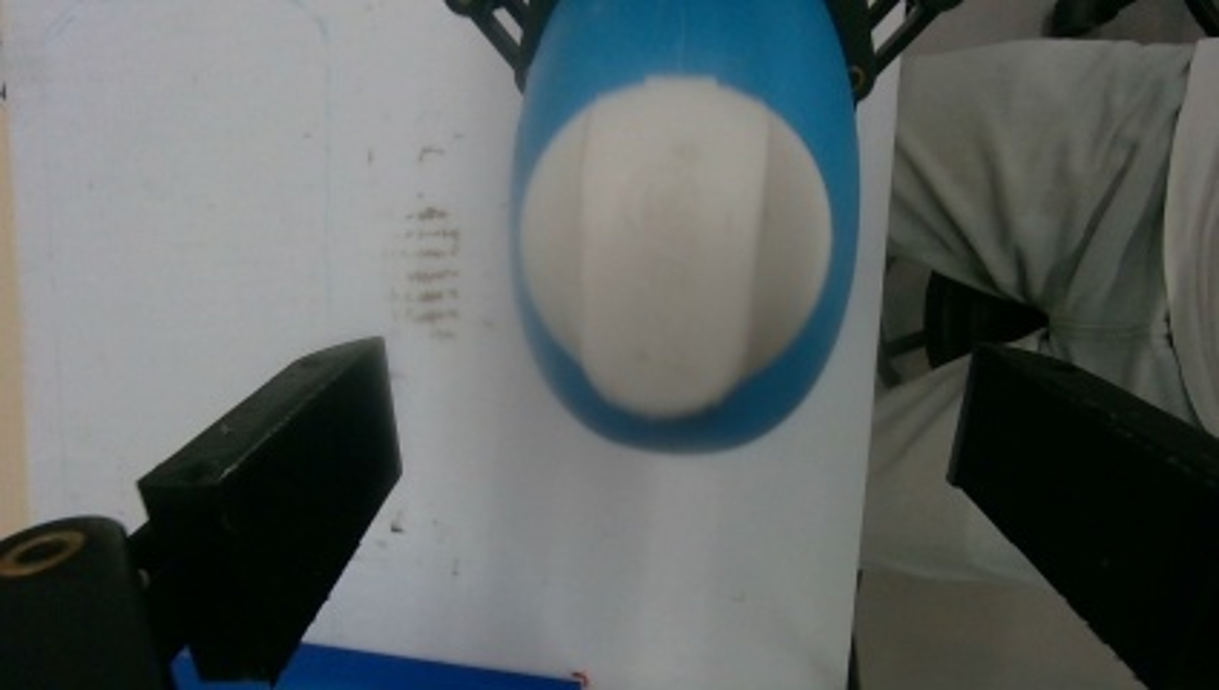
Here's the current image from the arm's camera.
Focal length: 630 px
Width across the white cap located at x=677, y=245, please. (in cm) Just the number.
3.4
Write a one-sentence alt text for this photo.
A rounded blue object with a pale end sits over a marked white surface, with black gripper jaws in the foreground and a person's light trousers to the right.
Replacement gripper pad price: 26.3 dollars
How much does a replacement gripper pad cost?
A replacement gripper pad costs 26.3 dollars.
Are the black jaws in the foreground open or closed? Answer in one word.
Open
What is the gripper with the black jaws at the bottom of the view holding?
Nothing
